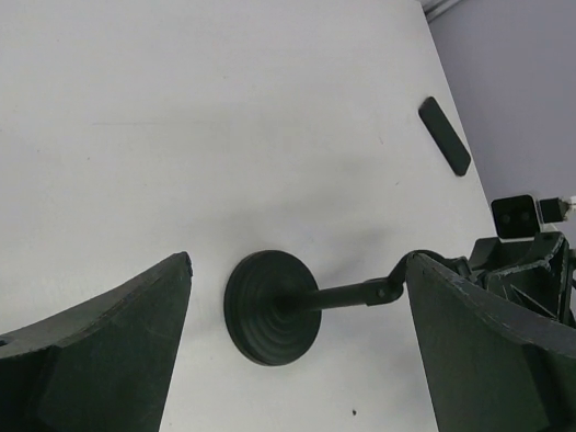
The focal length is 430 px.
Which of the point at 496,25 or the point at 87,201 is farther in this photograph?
the point at 496,25

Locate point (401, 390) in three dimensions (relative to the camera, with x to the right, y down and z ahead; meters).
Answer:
(0.140, 0.215, 0.523)

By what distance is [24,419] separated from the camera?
64 millimetres

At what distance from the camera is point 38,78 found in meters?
0.342

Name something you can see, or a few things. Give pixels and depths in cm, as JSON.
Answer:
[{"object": "phone", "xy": [445, 135], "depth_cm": 75.2}]

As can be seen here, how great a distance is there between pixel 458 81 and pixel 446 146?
0.693ft

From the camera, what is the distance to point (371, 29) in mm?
689

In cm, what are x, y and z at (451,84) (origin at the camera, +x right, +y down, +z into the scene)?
(34.1, -27.3, 87.8)

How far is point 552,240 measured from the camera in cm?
34.8

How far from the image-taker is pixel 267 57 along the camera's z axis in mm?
516

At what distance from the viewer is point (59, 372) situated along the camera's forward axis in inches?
2.87

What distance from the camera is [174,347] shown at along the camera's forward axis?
0.134m

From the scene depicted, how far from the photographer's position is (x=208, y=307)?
0.388 m

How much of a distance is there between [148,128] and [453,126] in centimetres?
60.5

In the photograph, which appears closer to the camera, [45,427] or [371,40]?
[45,427]

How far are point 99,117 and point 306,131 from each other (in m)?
0.244

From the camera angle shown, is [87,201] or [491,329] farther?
[87,201]

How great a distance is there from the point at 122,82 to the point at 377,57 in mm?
432
